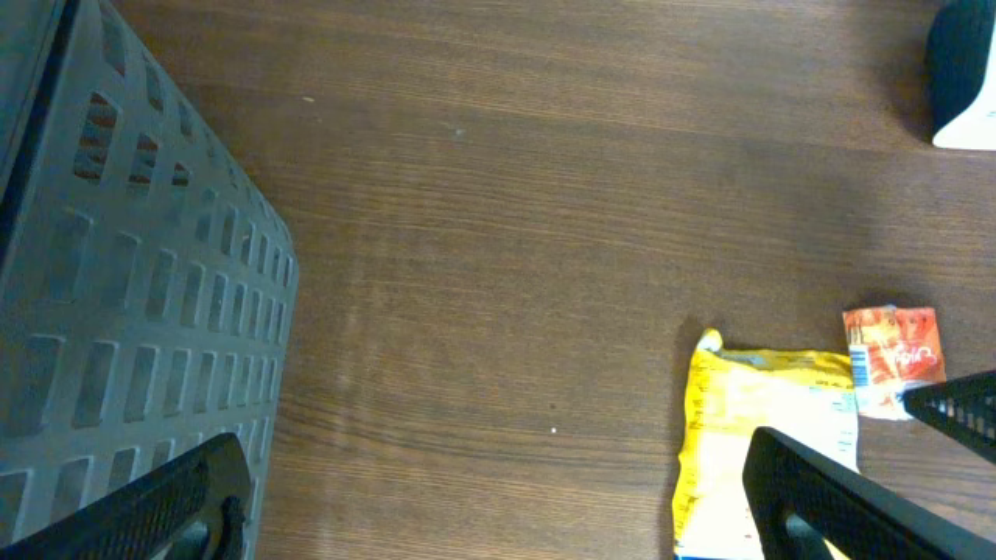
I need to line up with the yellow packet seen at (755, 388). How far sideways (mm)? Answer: Approximately 176mm to the right.
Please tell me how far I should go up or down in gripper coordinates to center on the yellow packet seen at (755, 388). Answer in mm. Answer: The gripper should go 145mm down.
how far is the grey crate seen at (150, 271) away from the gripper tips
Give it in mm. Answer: That's about 171mm.
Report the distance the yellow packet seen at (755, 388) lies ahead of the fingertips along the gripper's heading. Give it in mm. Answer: Close to 207mm.
